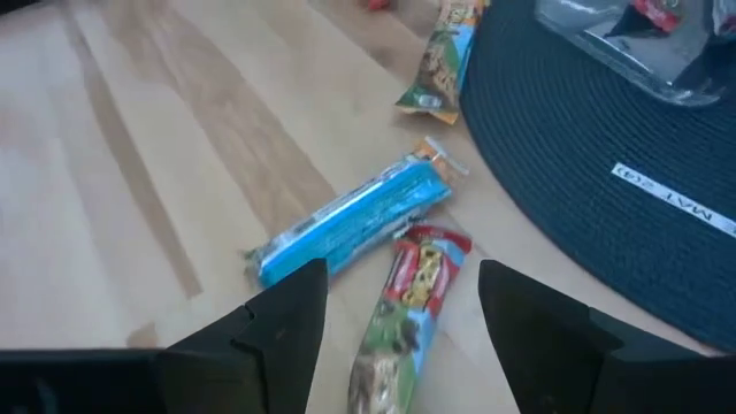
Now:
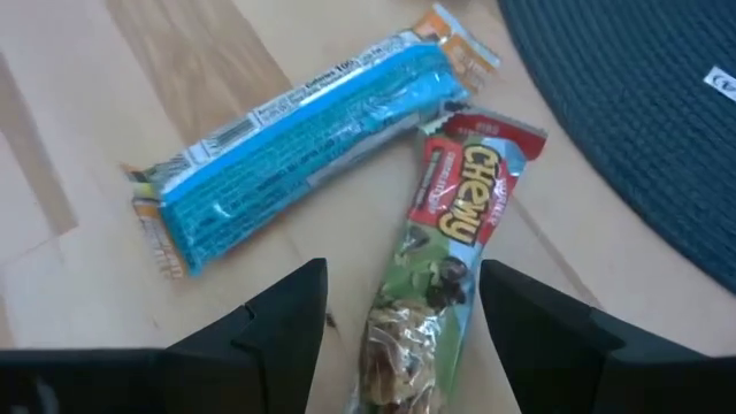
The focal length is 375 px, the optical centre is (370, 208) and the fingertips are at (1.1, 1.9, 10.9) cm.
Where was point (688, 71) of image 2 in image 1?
[600, 166]
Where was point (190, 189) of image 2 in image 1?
[277, 262]
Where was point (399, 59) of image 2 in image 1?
[406, 173]
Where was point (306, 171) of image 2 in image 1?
[351, 247]
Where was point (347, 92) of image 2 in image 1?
[374, 196]
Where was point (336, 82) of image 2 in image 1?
[367, 191]
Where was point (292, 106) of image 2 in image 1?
[340, 207]
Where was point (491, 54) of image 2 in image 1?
[462, 167]
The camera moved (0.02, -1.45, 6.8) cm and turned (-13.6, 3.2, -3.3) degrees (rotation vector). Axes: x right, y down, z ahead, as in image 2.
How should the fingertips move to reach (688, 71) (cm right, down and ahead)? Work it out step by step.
In image 1: (600, 166)
Lens distortion: small
Without the rotation = (600, 166) rotated by (13.6, -3.2, 3.3) degrees = (588, 88)
Disparity in x = 588 - 688 = -100 px
Pixels from centre = 588 - 370 = 218 px
Depth = (focal length × move right - pixels from centre × move ahead) / disparity = (375 × 0.02 - 218 × 6.8) / (-100) = (7.5 - 1482.4) / (-100) = -1474.9 / (-100) = 14.7 cm
Right of the camera = (x - centre x) × depth / focal length = (688 - 370) × 14.7 / 375 = 12.5 cm
Down from the camera = (y - centre y) × depth / focal length = (71 - 208) × 14.7 / 375 = -5.4 cm
Offset = (right, down, depth) - fingertips = (12.5, -5.4, 14.7) - (1.1, 1.9, 10.9) = (11.4, -7.3, 3.8) cm
Would closing now pinch that exact spot? no
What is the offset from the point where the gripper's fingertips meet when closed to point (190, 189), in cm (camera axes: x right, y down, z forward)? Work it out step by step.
In image 1: (277, 262)
Lens distortion: small
Without the rotation = (277, 262) rotated by (13.6, -3.2, 3.3) degrees = (254, 167)
Disparity in x = 254 - 190 = 64 px
Pixels from centre = 254 - 370 = -116 px
Depth = (focal length × move right - pixels from centre × move ahead) / disparity = (375 × 0.02 - (-116) × 6.8) / 64 = (7.5 - (-788.8)) / 64 = 796.3 / 64 = 12.4 cm
Right of the camera = (x - centre x) × depth / focal length = (190 - 370) × 12.4 / 375 = -6.0 cm
Down from the camera = (y - centre y) × depth / focal length = (189 - 208) × 12.4 / 375 = -0.6 cm
Offset = (right, down, depth) - fingertips = (-6.0, -0.6, 12.4) - (1.1, 1.9, 10.9) = (-7.1, -2.5, 1.5) cm
Would closing now pinch that exact spot? no
